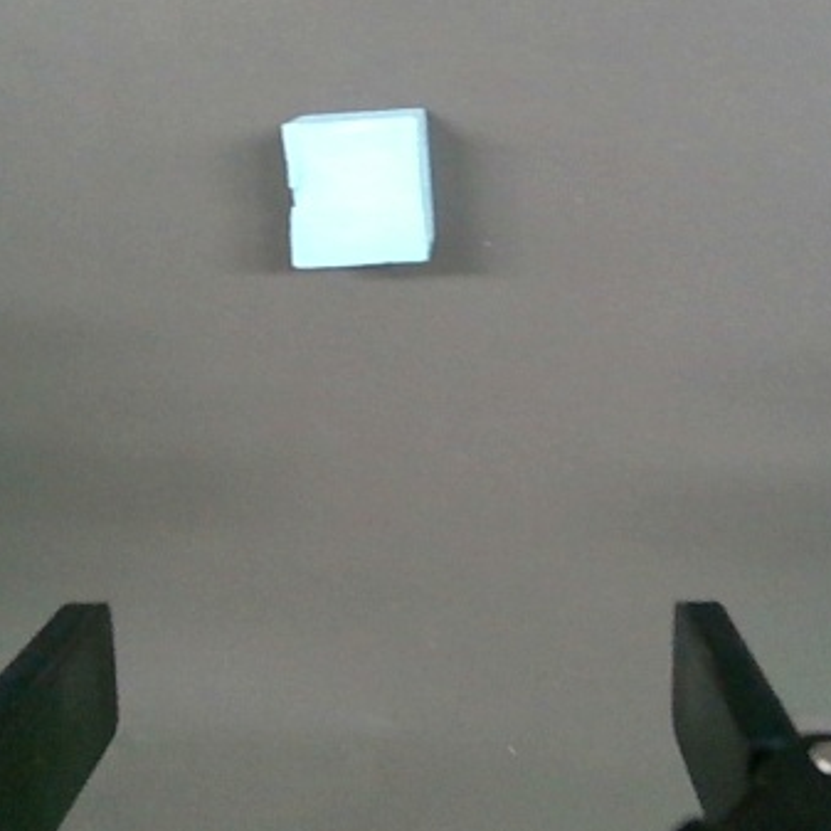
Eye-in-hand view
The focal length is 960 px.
Please work out how wide the blue block at (x=358, y=186) is. Use cm. Answer in JSON. -> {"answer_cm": 6.0}
